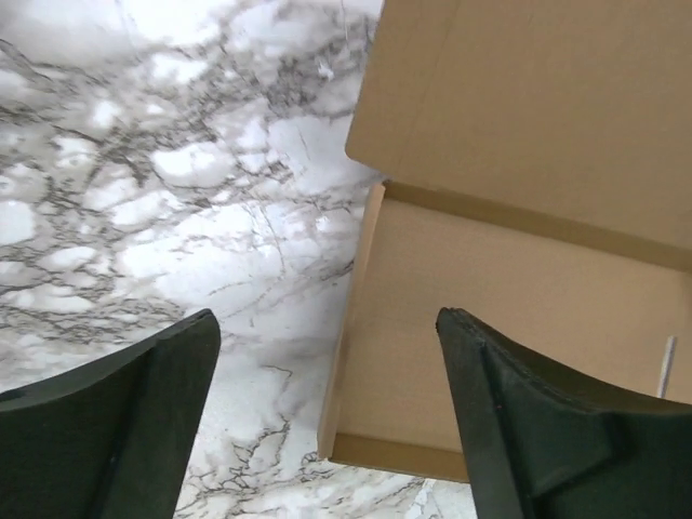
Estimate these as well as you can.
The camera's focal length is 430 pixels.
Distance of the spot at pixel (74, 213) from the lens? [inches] 8.1 inches.
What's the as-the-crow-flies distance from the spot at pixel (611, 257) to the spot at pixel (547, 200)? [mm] 82 millimeters.
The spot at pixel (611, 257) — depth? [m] 0.247 meters.
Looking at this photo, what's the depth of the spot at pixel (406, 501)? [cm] 23.3 centimeters.
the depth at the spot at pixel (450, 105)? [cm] 17.1 centimeters.
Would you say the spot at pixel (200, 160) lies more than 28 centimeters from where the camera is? No.
